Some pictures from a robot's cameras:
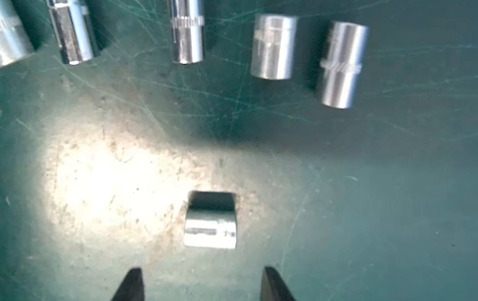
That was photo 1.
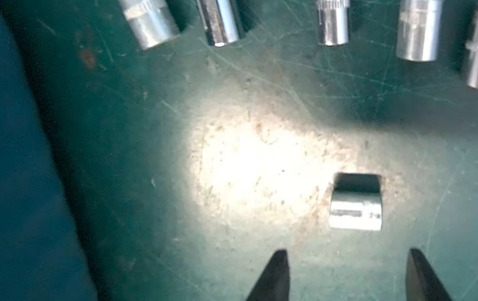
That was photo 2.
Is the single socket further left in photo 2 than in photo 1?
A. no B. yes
A.
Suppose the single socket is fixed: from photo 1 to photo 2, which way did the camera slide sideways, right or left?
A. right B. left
B.
